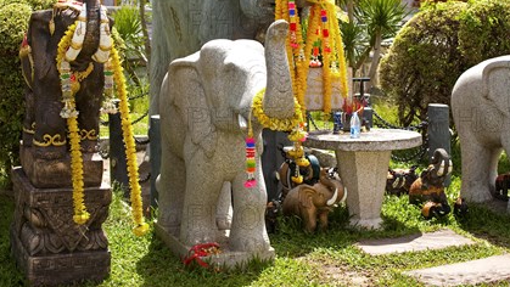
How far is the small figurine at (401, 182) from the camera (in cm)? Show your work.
Edge pixels: (387, 177), (418, 177)
Physical size: about 26.2 cm
Size in pixels = 418 - 387 = 31 px
Focal length: about 900 px
Distance from the camera = focal length * physical size / size in pixels = 900 * 26.2 / 31 = 760.6 cm
